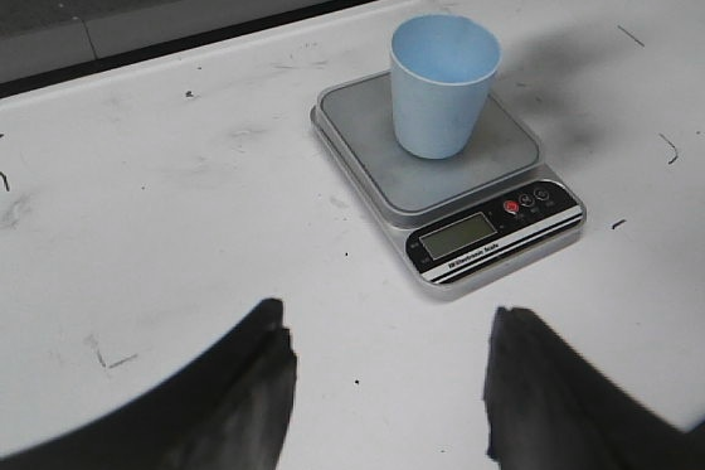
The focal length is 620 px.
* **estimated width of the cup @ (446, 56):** 2.6 in.
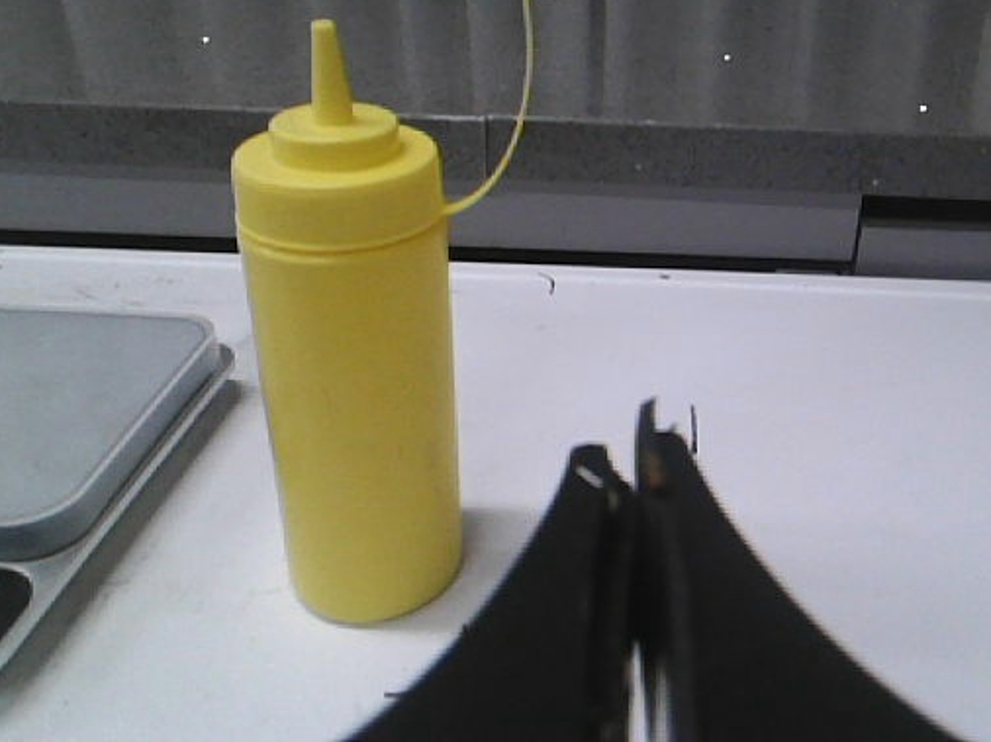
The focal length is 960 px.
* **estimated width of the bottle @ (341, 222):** 2.3 in.
